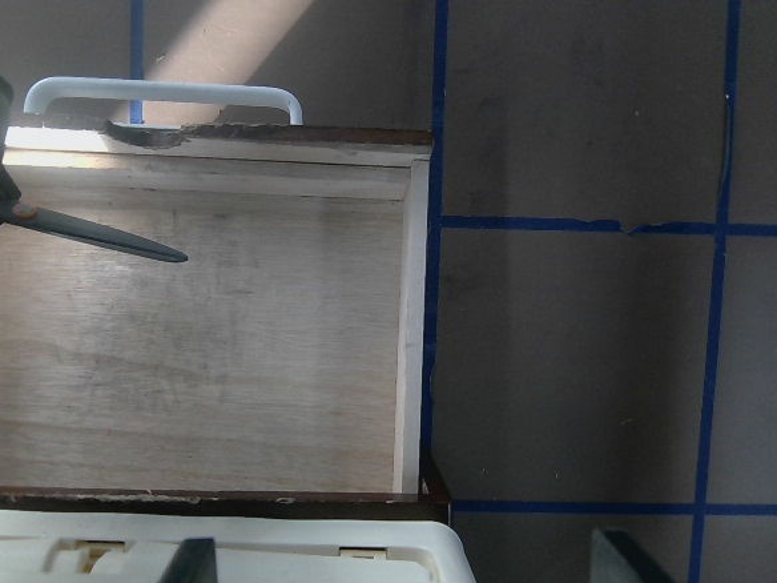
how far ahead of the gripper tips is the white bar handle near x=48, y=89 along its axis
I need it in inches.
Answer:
8.7 in
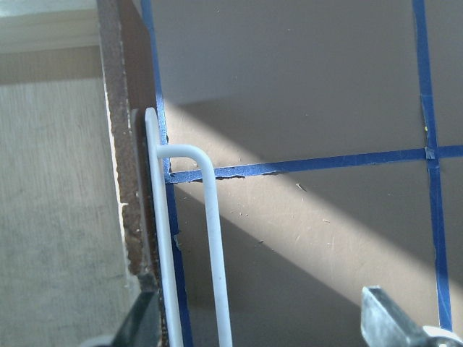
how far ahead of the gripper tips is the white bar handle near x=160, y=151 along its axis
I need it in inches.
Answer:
0.7 in
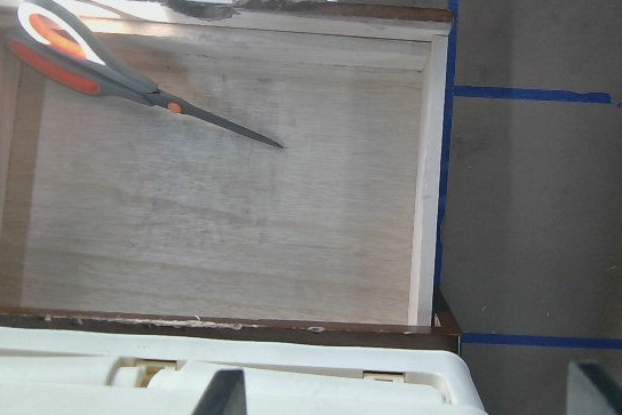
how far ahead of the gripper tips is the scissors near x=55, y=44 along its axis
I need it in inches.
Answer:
7.8 in
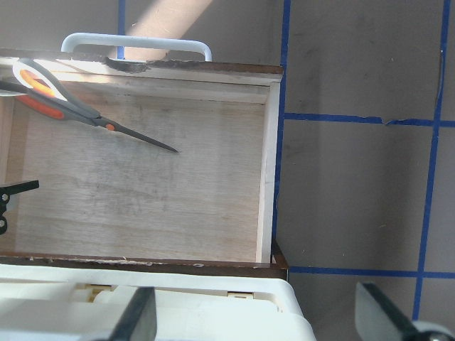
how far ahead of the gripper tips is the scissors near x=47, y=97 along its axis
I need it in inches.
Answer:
8.0 in
